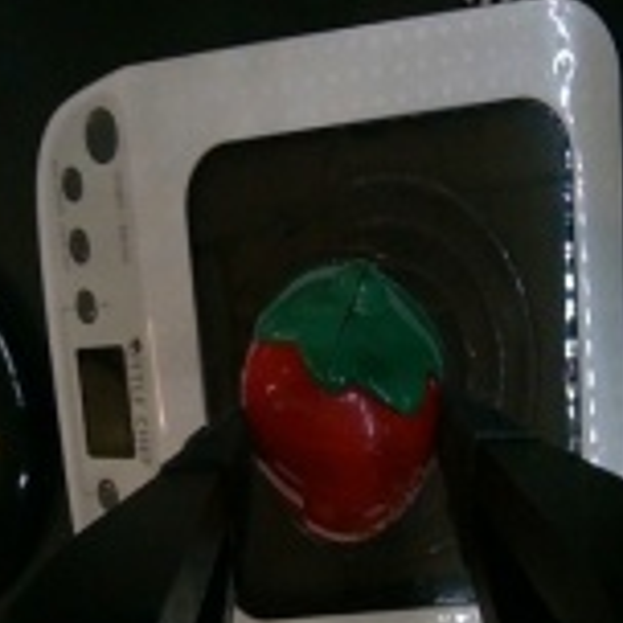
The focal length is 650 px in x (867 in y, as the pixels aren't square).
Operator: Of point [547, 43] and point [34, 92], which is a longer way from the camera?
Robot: point [34, 92]
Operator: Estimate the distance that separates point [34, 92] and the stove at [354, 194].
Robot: 118 mm
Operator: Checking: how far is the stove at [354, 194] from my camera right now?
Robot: 195 mm
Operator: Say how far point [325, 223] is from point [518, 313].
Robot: 62 mm
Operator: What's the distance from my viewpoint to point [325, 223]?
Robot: 197 mm
